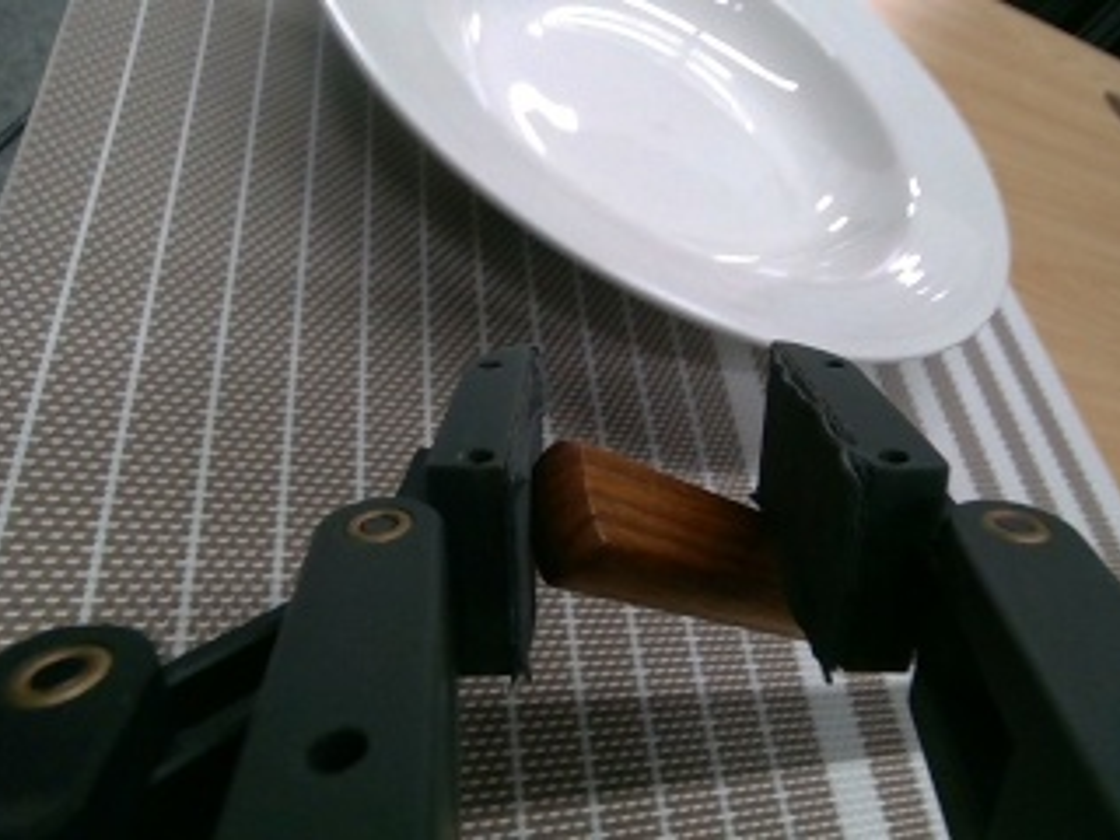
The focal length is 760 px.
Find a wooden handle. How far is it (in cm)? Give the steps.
Location: (673, 565)
Edge pixels: (656, 605), (682, 485)
Apparent size = sqrt((682 - 656)^2 + (605 - 485)^2) = 123 px
Actual size: about 1.6 cm
Depth = focal length * actual size / apparent size = 760 * 1.6 / 123 = 9.9 cm
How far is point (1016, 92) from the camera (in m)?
0.420
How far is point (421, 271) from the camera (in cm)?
16.9
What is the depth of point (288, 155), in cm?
17.0
